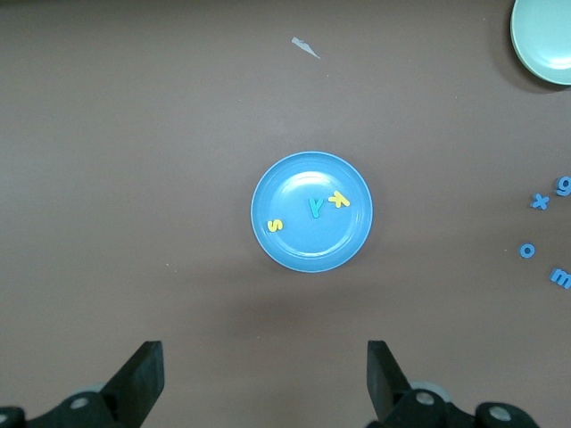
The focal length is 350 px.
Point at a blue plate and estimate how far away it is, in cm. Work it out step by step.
Position in the image: (312, 202)
Edge pixels: (269, 254), (355, 169)
Apparent size = sqrt((355 - 269)^2 + (254 - 169)^2) = 121 px
True size: about 19.8 cm
Depth = focal length * true size / apparent size = 350 * 19.8 / 121 = 57.3 cm
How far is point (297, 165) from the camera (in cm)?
56.6
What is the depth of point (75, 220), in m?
0.582
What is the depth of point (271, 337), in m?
0.606
